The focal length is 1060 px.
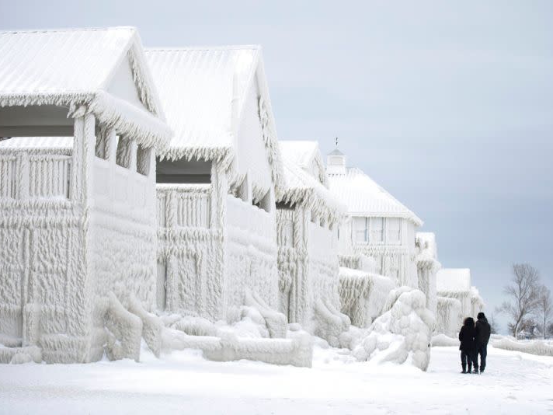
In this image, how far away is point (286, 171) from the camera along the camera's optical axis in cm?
3778

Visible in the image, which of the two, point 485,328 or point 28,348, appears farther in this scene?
point 485,328

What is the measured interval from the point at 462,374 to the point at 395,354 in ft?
6.18

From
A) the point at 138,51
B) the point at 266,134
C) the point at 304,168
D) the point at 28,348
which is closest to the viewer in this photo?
the point at 28,348

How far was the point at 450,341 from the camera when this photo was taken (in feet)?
178

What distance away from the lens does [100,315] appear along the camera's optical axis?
2120 cm

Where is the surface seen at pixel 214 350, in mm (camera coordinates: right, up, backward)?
(-1350, -3118, -23206)

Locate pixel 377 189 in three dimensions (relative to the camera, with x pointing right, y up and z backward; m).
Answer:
(5.67, 1.02, -59.28)

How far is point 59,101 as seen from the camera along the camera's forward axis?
2074 cm

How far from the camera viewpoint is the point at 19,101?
68.9ft

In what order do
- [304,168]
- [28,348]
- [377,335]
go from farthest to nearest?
[304,168] → [377,335] → [28,348]

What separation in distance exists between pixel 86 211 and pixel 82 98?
2.21 meters

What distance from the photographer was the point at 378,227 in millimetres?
57529

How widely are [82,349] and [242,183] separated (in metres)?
12.0

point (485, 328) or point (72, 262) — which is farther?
point (485, 328)

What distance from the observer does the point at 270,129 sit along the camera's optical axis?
3394 centimetres

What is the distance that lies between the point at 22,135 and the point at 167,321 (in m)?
5.81

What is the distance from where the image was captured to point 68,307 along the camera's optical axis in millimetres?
20411

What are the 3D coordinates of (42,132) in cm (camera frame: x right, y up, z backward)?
(-584, 187, -2653)

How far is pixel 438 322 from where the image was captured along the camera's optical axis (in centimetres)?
6563

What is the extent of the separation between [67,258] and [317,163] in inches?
936

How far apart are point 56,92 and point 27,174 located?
1707mm
